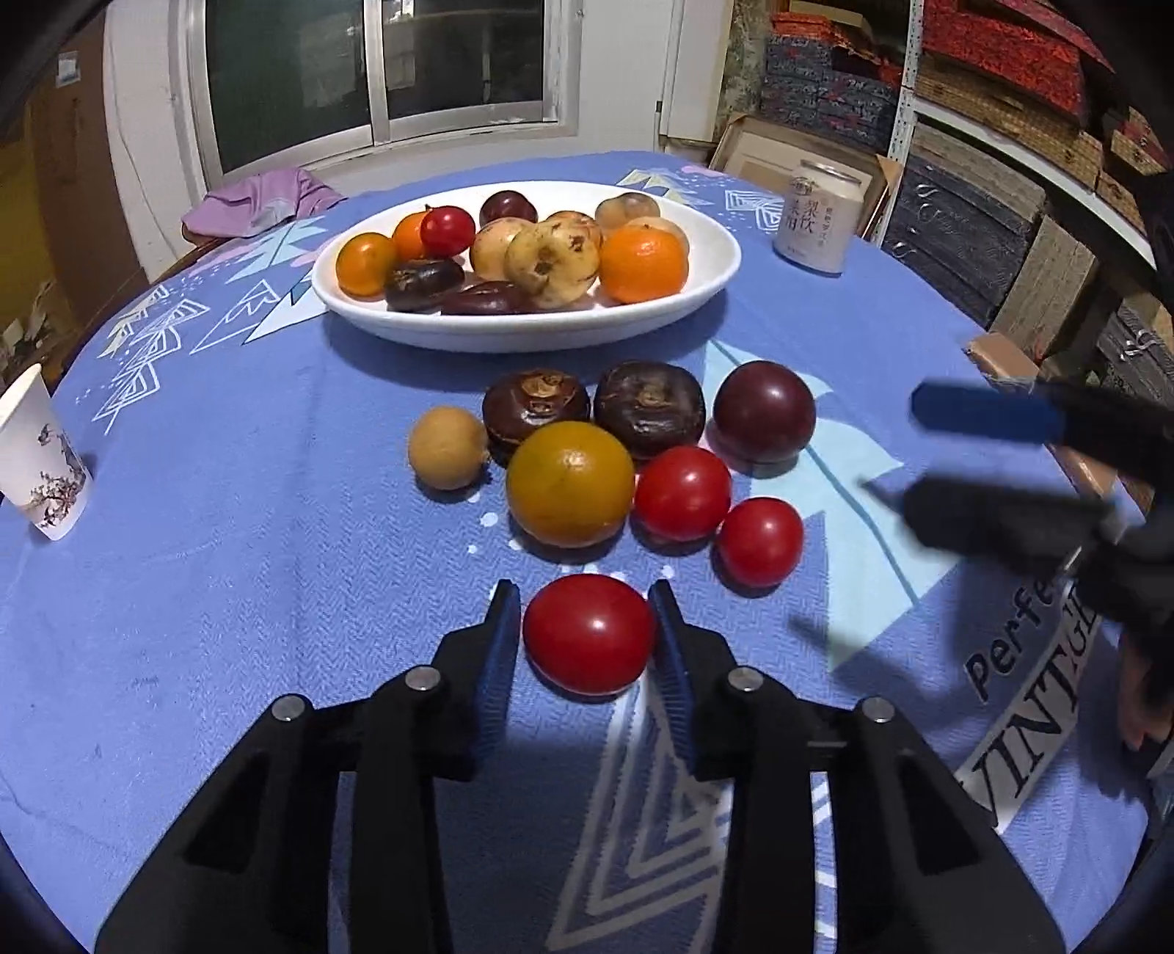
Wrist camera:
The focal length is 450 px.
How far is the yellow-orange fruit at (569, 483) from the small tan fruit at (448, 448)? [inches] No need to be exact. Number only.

2

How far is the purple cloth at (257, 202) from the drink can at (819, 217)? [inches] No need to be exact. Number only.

42

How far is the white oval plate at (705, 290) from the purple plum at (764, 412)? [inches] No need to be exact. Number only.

3

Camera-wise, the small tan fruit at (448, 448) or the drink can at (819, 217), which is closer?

small tan fruit

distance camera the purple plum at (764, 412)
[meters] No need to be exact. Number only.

0.15

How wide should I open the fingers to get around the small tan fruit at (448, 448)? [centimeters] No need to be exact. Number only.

3

